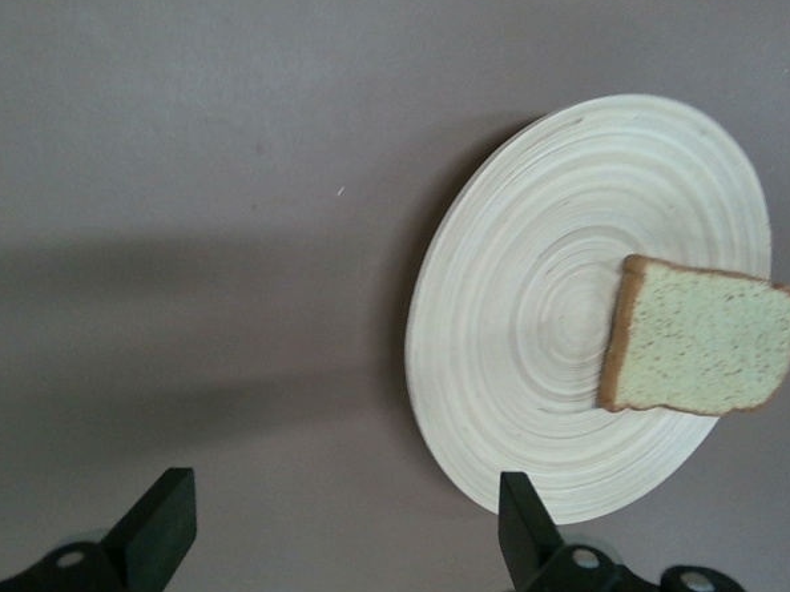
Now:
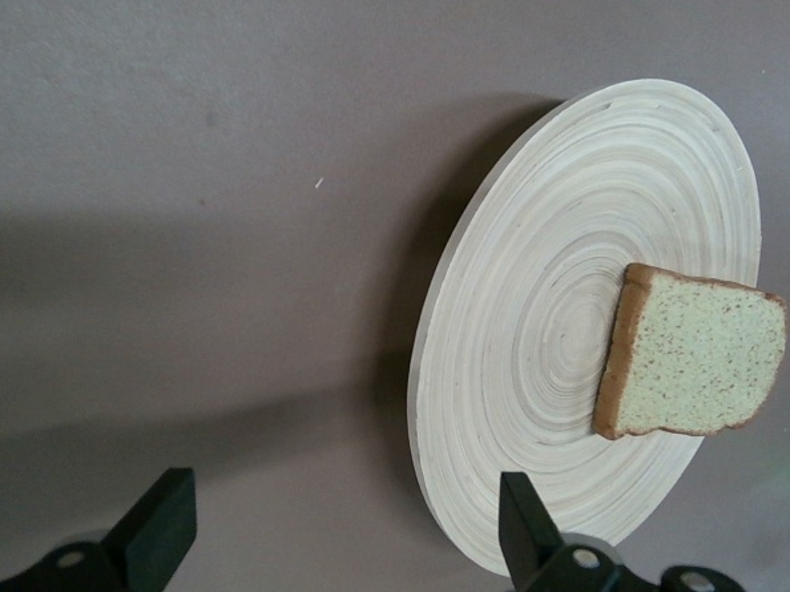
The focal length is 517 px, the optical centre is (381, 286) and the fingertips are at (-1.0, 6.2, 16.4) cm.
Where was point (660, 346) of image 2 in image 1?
[658, 329]
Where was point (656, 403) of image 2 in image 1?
[656, 382]
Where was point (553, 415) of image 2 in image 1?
[556, 387]
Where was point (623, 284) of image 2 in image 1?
[623, 272]
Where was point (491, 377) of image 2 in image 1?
[488, 348]
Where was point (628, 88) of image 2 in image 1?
[599, 104]
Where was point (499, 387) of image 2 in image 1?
[497, 357]
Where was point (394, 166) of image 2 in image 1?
[401, 176]
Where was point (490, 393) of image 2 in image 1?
[488, 361]
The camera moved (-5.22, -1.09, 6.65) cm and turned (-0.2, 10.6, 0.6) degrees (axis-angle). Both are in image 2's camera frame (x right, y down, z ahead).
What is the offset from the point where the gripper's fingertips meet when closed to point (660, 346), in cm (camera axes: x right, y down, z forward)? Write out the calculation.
In image 1: (658, 329)
Lens distortion: small
Corrected for the turn = (658, 329) rotated by (0.2, -10.6, -0.6) degrees = (545, 322)
Parallax in x = 545 − 660 = -115 px
Pixels from centre = 545 − 381 = 164 px
Depth = (focal length × move right − pixels from centre × move ahead) ÷ parallax = (517 × (-5.22) − 164 × 6.65) ÷ (-115) = (-2698.74 − 1090.6) ÷ (-115) = -3789.34 ÷ (-115) = 33.0 cm
Right of the camera = (x − centre x) × depth ÷ focal length = (660 − 381) × 33.0 ÷ 517 = 17.8 cm
Down from the camera = (y − centre y) × depth ÷ focal length = (346 − 286) × 33.0 ÷ 517 = 3.8 cm
From the fingertips = (right, down, depth) − fingertips = (17.8, 3.8, 33.0) − (-1.0, 6.2, 16.4) = (18.8, -2.4, 16.6) cm
Between the fingers? no
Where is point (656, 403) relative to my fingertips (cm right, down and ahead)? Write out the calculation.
In image 1: (656, 382)
Lens distortion: small
Corrected for the turn = (656, 382) rotated by (0.2, -10.6, -0.6) degrees = (544, 371)
Parallax in x = 544 − 656 = -112 px
Pixels from centre = 544 − 381 = 163 px
Depth = (focal length × move right − pixels from centre × move ahead) ÷ parallax = (517 × (-5.22) − 163 × 6.65) ÷ (-112) = (-2698.74 − 1083.95) ÷ (-112) = -3782.69 ÷ (-112) = 33.8 cm
Right of the camera = (x − centre x) × depth ÷ focal length = (656 − 381) × 33.8 ÷ 517 = 18.0 cm
Down from the camera = (y − centre y) × depth ÷ focal length = (403 − 286) × 33.8 ÷ 517 = 7.6 cm
From the fingertips = (right, down, depth) − fingertips = (18.0, 7.6, 33.8) − (-1.0, 6.2, 16.4) = (19.0, 1.4, 17.4) cm
Between the fingers? no
